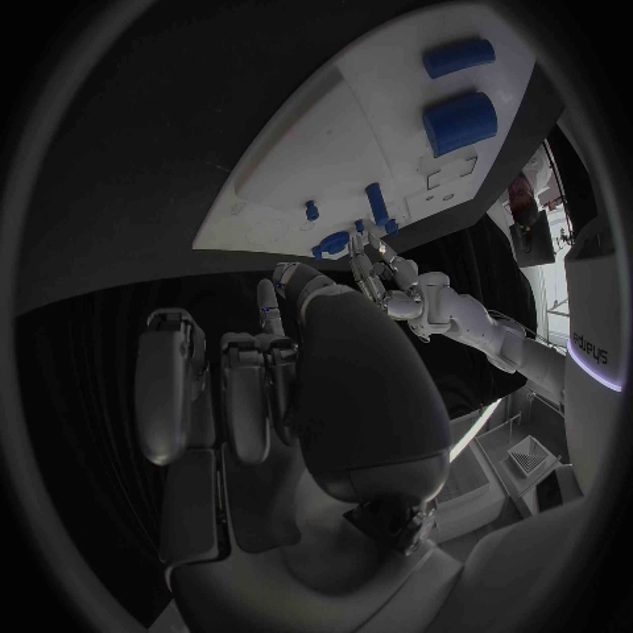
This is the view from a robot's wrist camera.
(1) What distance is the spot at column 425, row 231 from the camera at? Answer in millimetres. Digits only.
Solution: 474
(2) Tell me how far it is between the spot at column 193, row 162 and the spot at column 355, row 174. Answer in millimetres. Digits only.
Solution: 140
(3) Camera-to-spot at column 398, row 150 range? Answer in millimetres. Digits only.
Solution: 139
